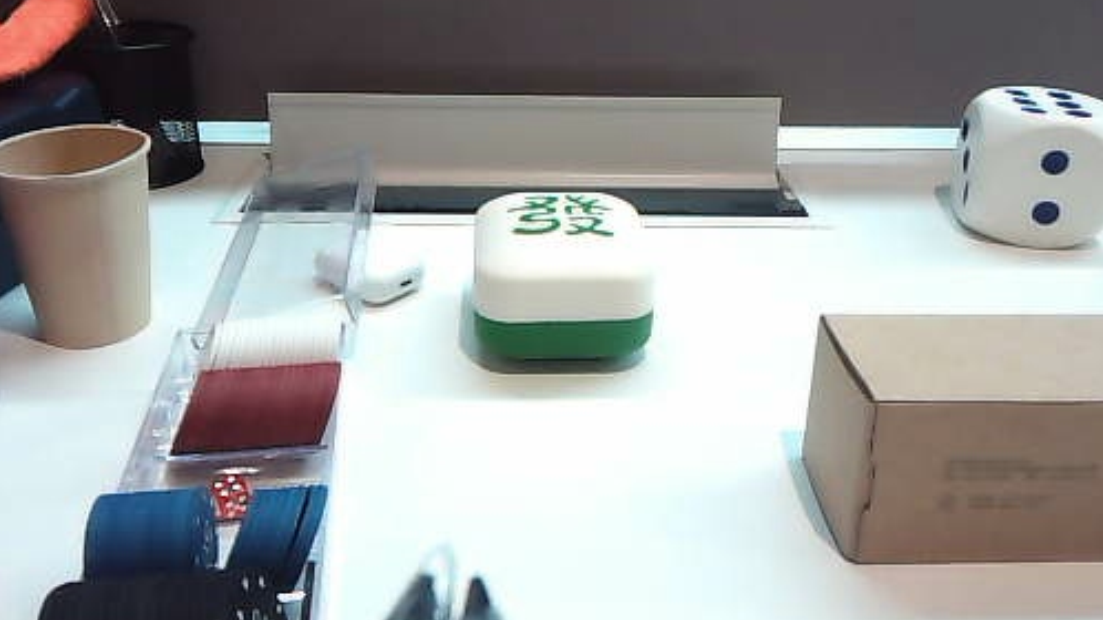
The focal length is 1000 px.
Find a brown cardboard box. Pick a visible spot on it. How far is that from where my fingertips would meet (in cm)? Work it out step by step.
Where the fingertips would meet: at (445, 618), depth ~ 9.5 cm
Brown cardboard box: at (964, 435), depth ~ 34.4 cm
Forward = object depth - fingertip depth = 34.4 - 9.5 = 24.9 cm
Right of the fingertips ~ 15.2 cm
Down from the fingertips ~ 3.7 cm
Total distance = sqrt(forward**2 + right**2 + down**2) = sqrt(24.9**2 + 15.2**2 + 3.7**2) = 29.4 cm
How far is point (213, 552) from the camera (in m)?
0.347
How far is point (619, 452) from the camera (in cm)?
42.0
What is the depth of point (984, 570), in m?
0.360
